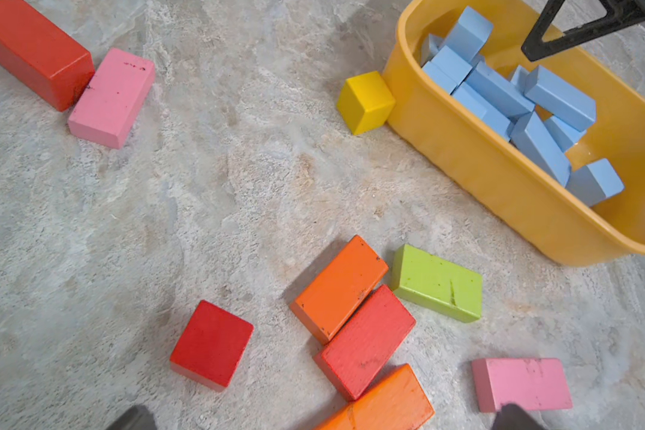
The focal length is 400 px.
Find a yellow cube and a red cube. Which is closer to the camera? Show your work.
Yellow cube: pixel (365, 103), depth: about 28.2 cm
Red cube: pixel (213, 340), depth: about 18.5 cm
Comparison: 18.5 < 28.2
Answer: red cube
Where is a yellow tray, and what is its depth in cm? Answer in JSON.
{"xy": [581, 235], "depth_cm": 27.5}
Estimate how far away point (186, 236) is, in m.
0.231
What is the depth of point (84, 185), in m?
0.226
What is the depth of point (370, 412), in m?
0.207
